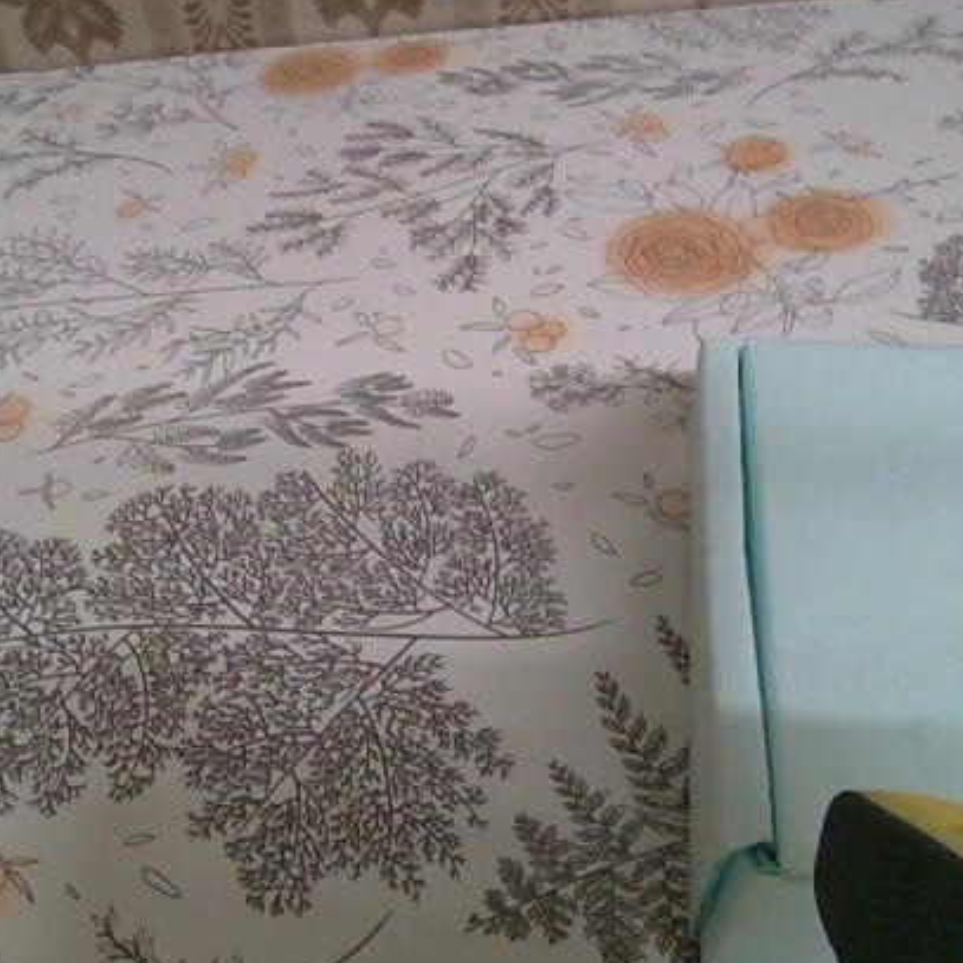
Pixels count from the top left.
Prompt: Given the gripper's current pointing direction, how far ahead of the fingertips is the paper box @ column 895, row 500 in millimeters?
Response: 62

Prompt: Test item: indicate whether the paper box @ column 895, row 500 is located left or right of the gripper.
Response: right

